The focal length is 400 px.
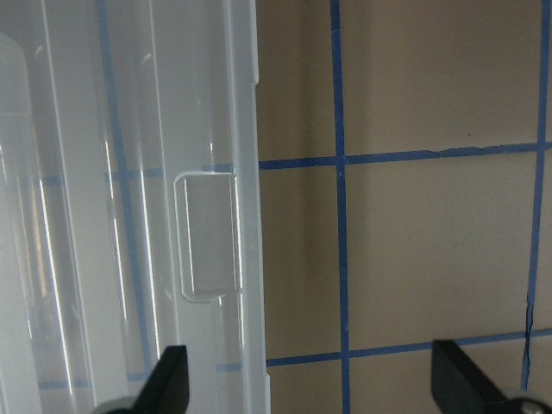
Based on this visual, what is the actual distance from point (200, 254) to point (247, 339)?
17.7 cm

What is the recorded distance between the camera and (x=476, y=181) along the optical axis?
0.471 meters

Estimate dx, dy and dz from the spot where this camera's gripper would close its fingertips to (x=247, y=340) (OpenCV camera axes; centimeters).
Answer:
(-3.4, 4.2, 13.9)

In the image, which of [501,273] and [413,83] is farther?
[501,273]

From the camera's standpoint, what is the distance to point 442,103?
44.9cm

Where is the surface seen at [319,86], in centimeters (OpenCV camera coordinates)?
(4.5, -13.0, 43.3)

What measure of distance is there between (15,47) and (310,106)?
0.303 meters

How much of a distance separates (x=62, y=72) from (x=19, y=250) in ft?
0.636

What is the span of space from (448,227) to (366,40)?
235 millimetres

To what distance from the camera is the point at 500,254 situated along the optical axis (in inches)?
19.37

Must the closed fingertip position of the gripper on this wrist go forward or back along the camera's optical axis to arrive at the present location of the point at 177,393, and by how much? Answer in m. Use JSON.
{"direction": "back", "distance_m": 0.031}

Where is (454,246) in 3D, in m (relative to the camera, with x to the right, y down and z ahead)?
(0.214, 0.047, 0.484)

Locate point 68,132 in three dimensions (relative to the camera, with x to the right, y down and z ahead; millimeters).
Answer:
(-217, -78, 416)

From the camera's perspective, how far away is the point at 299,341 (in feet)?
1.604

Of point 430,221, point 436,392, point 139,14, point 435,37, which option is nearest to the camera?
point 436,392

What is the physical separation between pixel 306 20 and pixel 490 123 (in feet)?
0.784

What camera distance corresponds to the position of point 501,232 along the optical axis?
1.596 feet

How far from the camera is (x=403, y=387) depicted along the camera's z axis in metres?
0.516

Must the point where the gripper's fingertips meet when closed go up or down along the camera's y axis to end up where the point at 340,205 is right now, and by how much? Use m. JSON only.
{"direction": "up", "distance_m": 0.059}

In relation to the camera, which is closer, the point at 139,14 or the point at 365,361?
the point at 139,14

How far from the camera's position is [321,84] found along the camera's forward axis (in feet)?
1.419

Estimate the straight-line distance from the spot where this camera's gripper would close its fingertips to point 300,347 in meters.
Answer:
0.350

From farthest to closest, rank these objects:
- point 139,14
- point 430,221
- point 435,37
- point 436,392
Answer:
point 430,221, point 435,37, point 139,14, point 436,392

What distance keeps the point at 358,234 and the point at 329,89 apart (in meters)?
0.168

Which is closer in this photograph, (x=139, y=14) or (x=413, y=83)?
(x=139, y=14)

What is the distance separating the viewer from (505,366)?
52.5cm

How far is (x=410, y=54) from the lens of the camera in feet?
1.427
